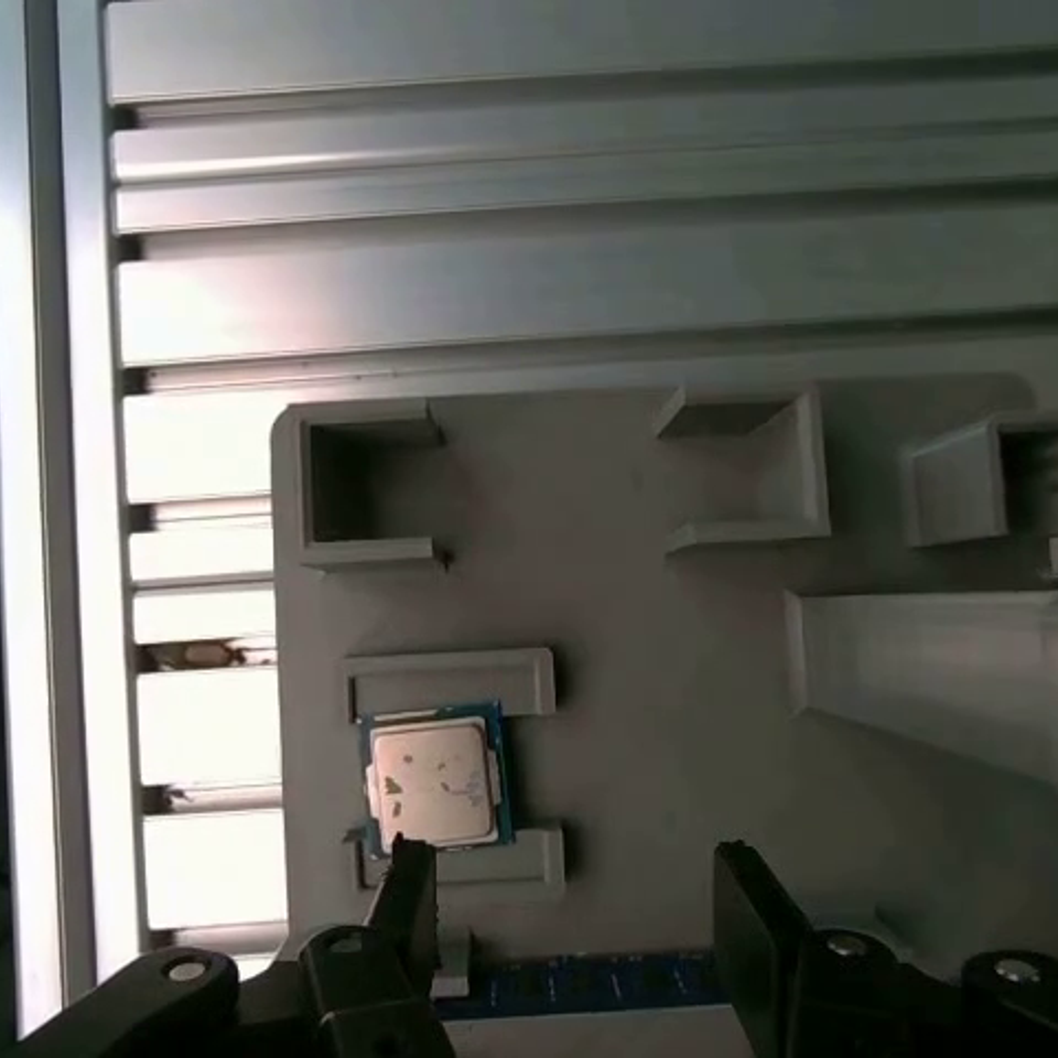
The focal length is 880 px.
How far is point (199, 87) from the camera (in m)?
0.256
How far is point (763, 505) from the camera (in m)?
0.239
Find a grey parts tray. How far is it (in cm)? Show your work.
Location: (552, 497)
Edge pixels: (663, 390), (684, 945)
Apparent size = √((684 - 663)² + (945 - 390)²) = 555 px
Physical size ≈ 15.3 cm
Distance from the camera = focal length × physical size / apparent size = 880 × 15.3 / 555 = 24.3 cm
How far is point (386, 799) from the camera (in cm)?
22.5
